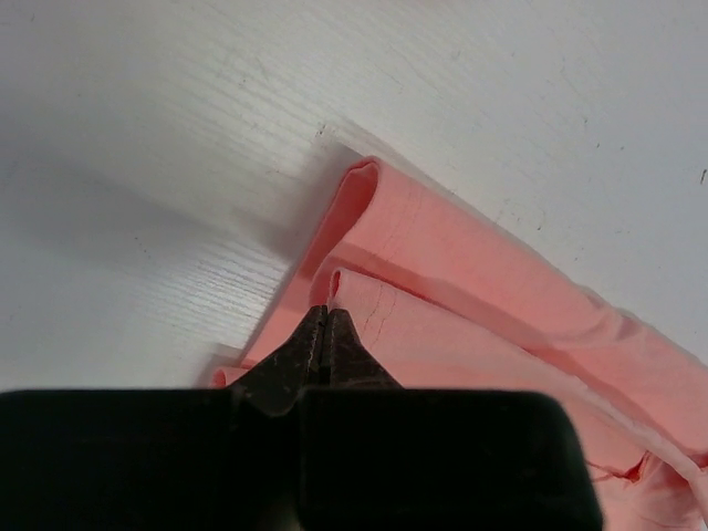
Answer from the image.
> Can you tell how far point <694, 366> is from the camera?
~358 millimeters
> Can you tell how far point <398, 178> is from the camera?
~192 millimeters
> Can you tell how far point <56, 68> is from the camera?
~138 millimeters
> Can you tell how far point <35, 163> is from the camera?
~145 millimeters
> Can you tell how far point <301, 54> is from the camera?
~165 millimeters
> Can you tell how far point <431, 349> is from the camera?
~241 millimeters
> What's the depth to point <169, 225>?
~169 millimeters
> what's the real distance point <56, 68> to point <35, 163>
~32 millimeters
